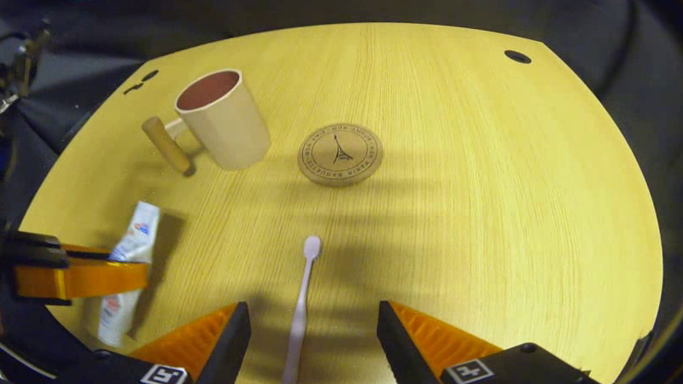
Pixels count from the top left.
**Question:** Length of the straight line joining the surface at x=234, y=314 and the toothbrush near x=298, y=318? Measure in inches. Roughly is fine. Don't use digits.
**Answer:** three inches

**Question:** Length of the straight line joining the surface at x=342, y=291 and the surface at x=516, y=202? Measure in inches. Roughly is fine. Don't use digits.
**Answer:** seven inches

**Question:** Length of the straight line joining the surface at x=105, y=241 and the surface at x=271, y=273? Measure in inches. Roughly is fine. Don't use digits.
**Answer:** ten inches

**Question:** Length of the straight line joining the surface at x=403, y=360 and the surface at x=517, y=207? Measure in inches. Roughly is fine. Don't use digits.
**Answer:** eight inches

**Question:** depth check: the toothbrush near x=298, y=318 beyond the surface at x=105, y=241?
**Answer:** no

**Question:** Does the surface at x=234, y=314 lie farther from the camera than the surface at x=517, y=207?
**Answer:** no

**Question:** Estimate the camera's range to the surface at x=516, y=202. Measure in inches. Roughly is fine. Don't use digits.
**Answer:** nine inches

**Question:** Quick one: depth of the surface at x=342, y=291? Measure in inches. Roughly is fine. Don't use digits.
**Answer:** eight inches

